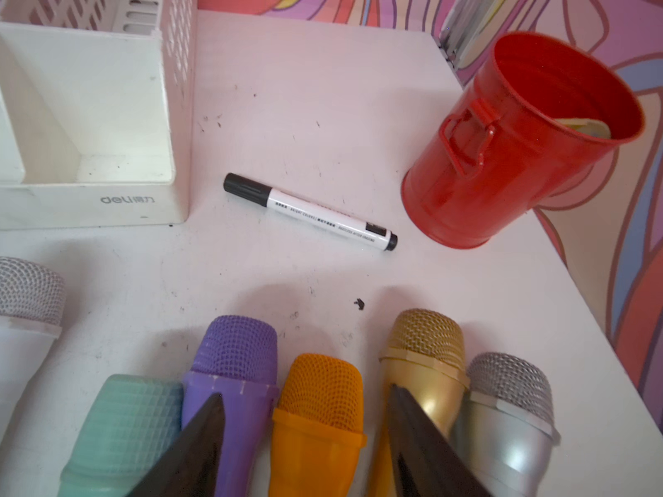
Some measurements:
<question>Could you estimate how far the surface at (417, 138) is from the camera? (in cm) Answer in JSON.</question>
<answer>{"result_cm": 31}</answer>
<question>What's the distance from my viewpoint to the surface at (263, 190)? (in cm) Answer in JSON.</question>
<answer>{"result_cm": 22}</answer>
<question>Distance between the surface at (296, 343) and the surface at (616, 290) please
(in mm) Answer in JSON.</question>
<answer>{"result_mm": 322}</answer>
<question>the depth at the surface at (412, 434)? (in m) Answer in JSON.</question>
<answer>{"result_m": 0.08}</answer>
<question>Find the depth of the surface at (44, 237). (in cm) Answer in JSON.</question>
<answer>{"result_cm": 17}</answer>
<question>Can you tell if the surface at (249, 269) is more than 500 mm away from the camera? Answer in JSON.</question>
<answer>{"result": false}</answer>
